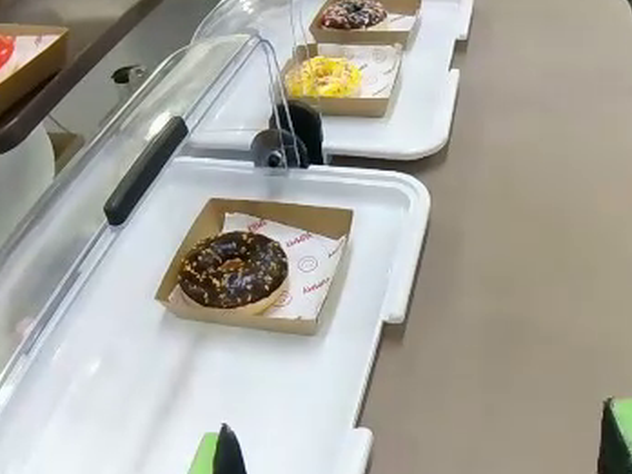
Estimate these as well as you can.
Input: Which is closer to where the photo was taken from, the spot at (x=378, y=128) or the spot at (x=71, y=371)? Reply in plain English.
Output: The spot at (x=71, y=371) is the nearer one.
Input: I need to know which is nearer the camera, the spot at (x=191, y=322) or the spot at (x=122, y=217). Reply in plain English.
Output: the spot at (x=122, y=217)
Input: Distance, the spot at (x=122, y=217) to the spot at (x=620, y=295), in cm? Reply in plain English.
Output: Just about 40.4 cm.
